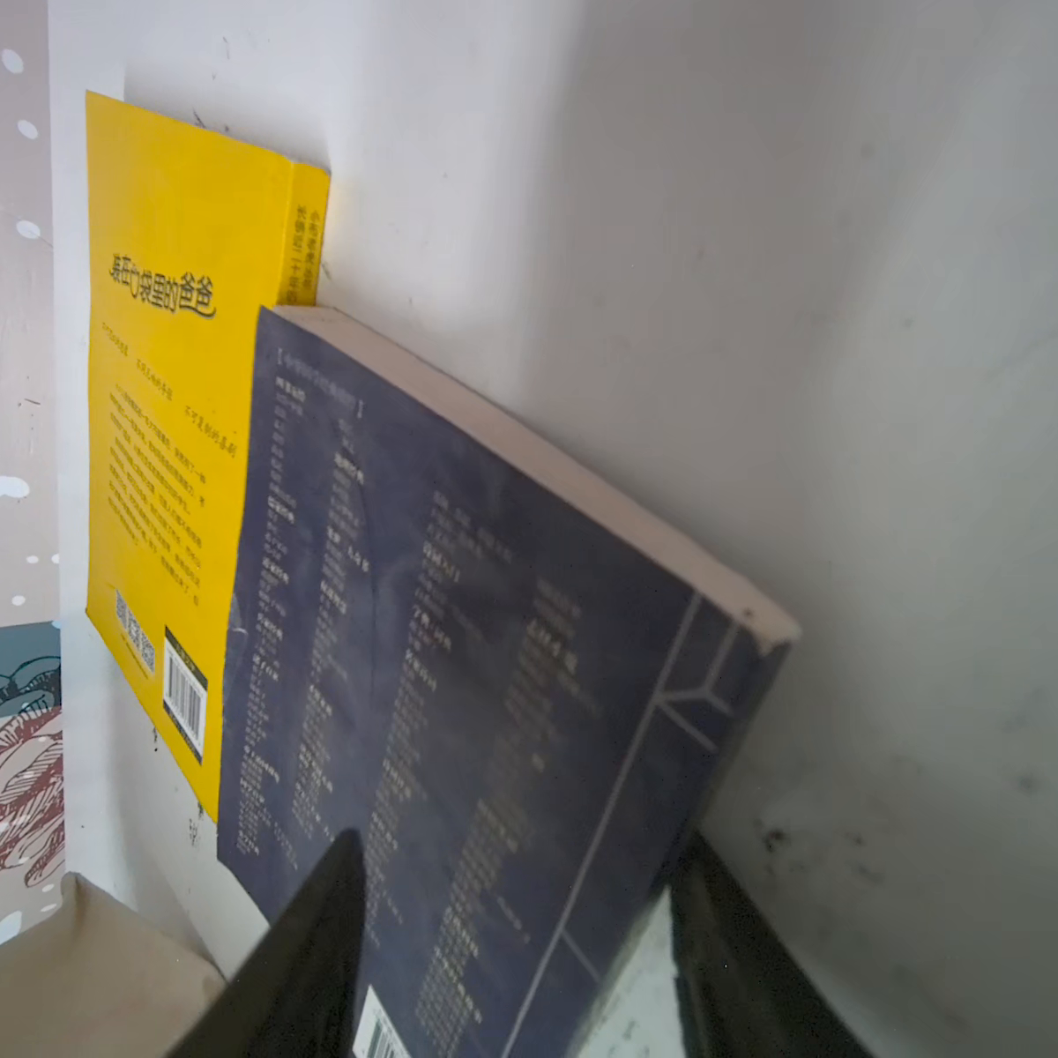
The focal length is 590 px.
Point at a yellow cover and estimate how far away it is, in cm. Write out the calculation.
Location: (201, 207)
Edges: (208, 130), (208, 812)
Apparent span = 812 - 130 = 682 px
Real span ≈ 21.1 cm
Distance = focal length · real span / apparent span = 590 · 21.1 / 682 = 18.3 cm
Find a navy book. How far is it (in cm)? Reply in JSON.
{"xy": [495, 681], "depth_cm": 9.9}
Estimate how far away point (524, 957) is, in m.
0.104
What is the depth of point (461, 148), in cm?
11.4
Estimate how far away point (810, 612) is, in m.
0.082
